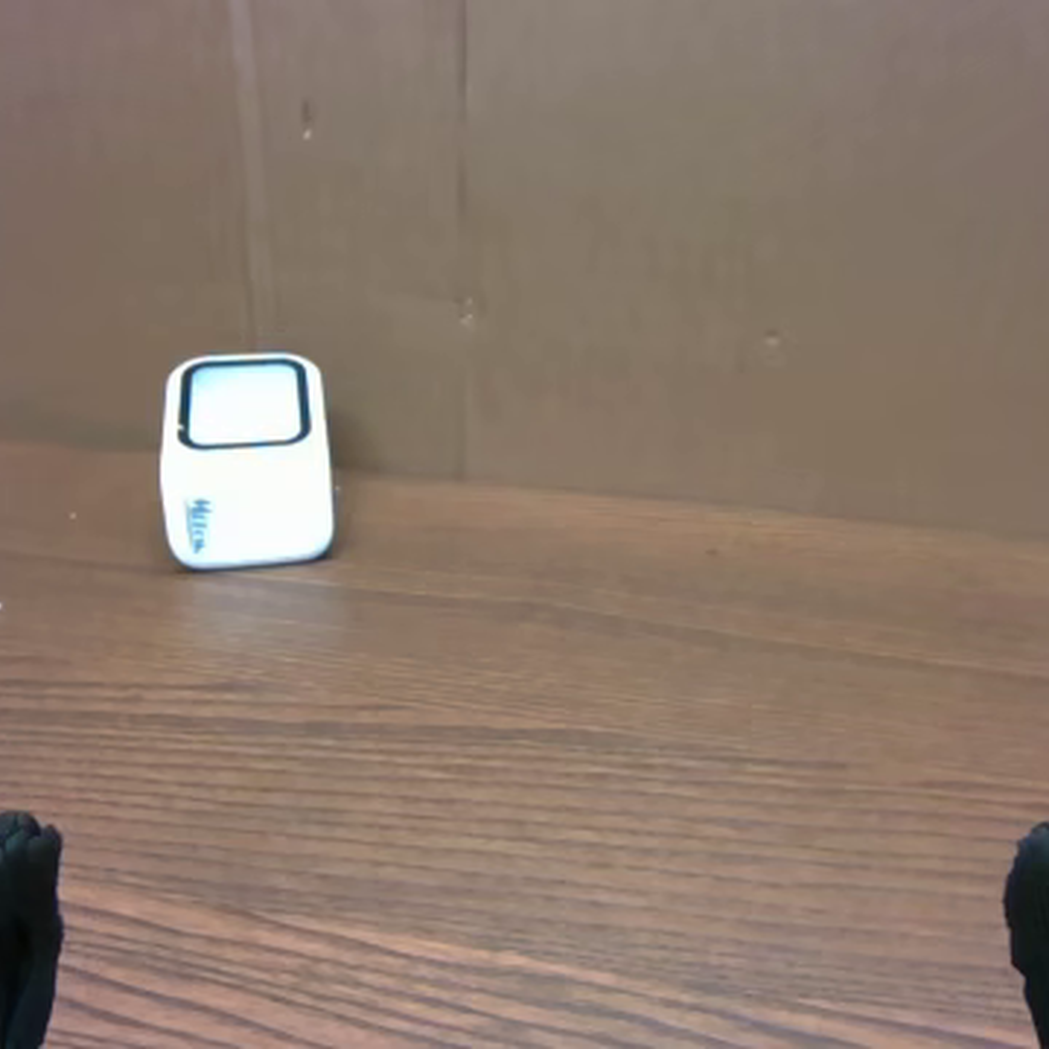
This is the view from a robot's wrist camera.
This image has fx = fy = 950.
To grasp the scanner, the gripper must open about 89 mm.
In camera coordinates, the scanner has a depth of 512 mm.
